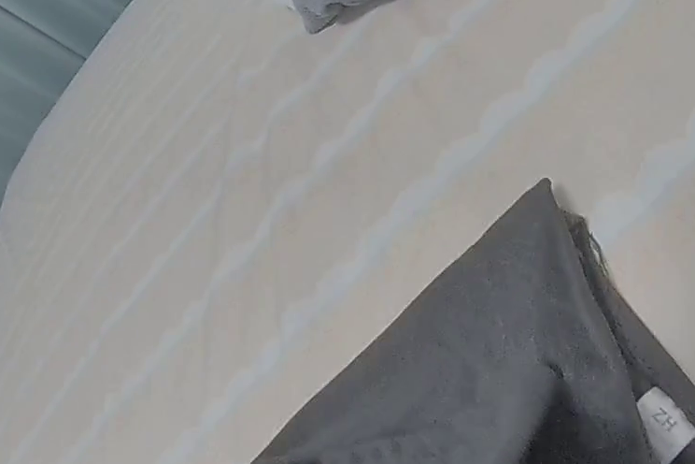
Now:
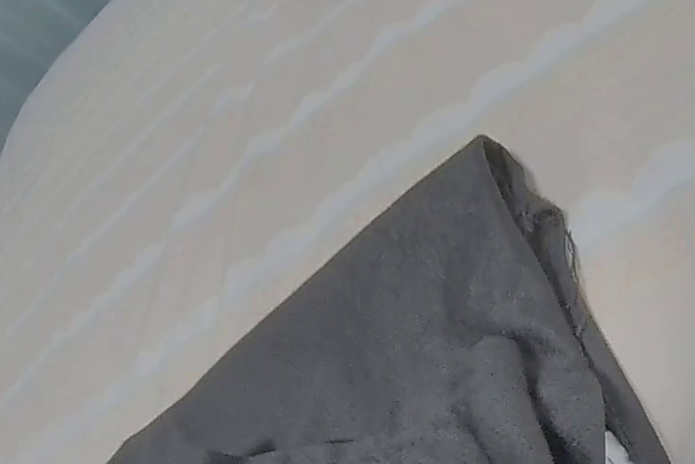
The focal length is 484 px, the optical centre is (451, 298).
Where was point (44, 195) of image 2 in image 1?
[58, 269]
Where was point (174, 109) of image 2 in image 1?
[184, 170]
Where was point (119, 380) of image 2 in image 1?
[188, 430]
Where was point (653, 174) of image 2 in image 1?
[652, 174]
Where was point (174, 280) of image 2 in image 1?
[227, 329]
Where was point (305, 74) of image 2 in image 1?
[316, 122]
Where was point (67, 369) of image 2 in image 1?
[128, 431]
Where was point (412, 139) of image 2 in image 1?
[435, 172]
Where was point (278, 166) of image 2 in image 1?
[310, 211]
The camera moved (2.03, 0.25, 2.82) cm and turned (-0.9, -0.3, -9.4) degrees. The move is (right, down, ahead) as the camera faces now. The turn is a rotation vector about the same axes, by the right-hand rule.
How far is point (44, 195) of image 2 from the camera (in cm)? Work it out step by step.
Match in image 1: (58, 269)
Lens distortion: too large to triangulate
Estimated depth ≈ 46.2 cm
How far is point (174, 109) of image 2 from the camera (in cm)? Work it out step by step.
Match in image 1: (184, 170)
Lens distortion: too large to triangulate
Estimated depth ≈ 34.0 cm
